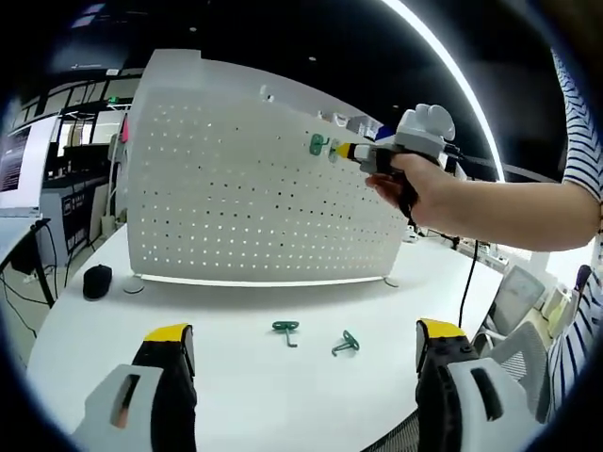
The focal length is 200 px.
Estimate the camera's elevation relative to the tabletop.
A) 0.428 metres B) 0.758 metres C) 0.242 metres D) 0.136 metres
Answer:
C) 0.242 metres
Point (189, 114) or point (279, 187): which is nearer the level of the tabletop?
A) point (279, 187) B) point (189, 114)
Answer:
A) point (279, 187)
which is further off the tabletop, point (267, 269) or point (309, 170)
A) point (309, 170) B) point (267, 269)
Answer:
A) point (309, 170)
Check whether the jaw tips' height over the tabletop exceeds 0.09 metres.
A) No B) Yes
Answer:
B) Yes
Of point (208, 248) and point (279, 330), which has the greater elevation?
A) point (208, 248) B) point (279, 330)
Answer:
A) point (208, 248)
